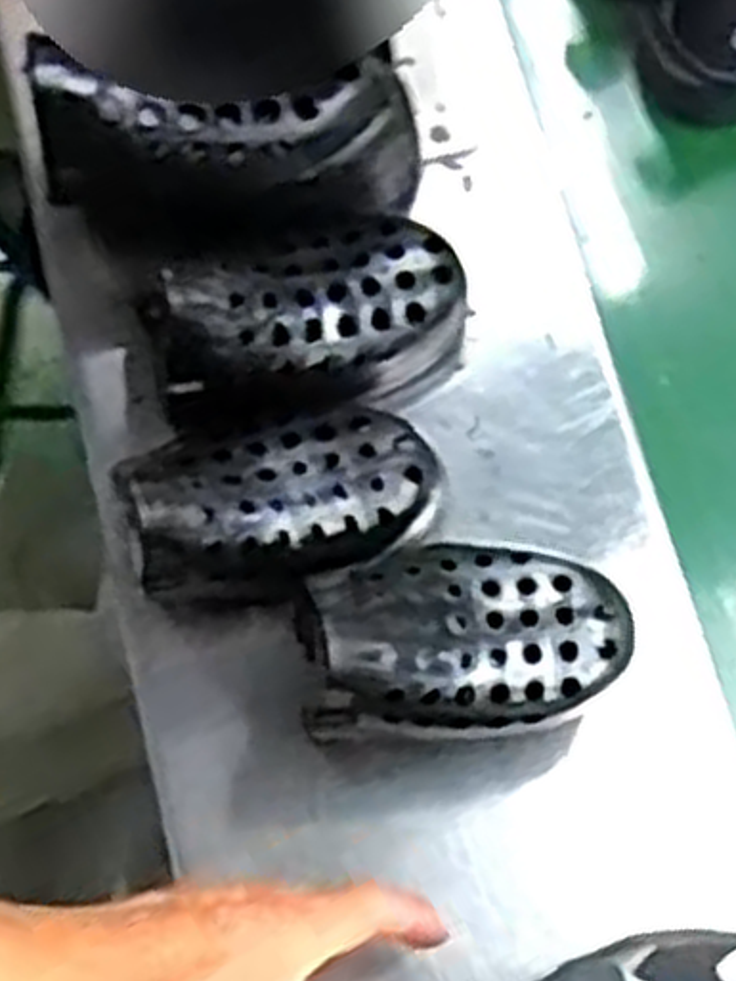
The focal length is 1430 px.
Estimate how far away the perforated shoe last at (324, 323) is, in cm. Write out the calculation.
Opposite edges: (151, 351), (467, 284)
Physical size: about 13.9 cm
Size in pixels = sqrt((467 - 151)^2 + (351 - 284)^2) = 323 px
Distance from the camera = focal length * physical size / size in pixels = 1430 * 13.9 / 323 = 61.5 cm
